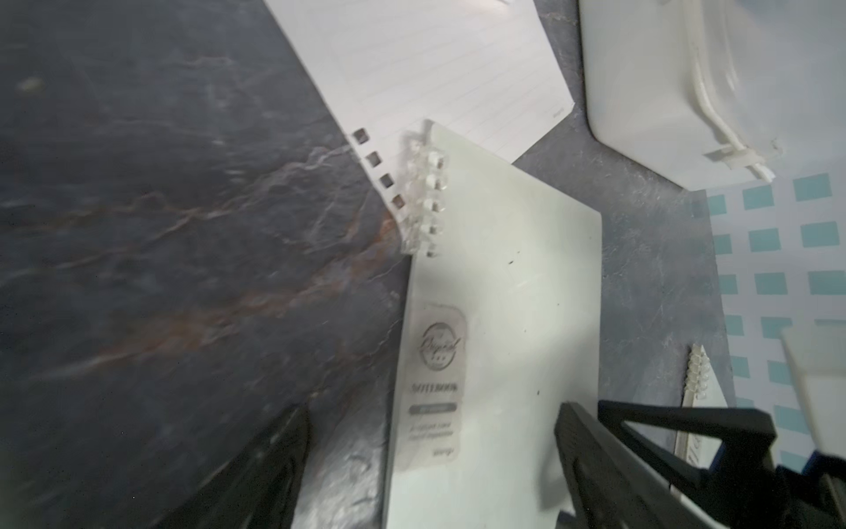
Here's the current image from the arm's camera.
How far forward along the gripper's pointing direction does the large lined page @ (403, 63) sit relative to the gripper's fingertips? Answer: 9.5 centimetres
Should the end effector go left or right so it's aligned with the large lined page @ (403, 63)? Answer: left
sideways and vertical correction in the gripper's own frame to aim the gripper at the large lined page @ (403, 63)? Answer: left 1.1 centimetres / up 10.1 centimetres
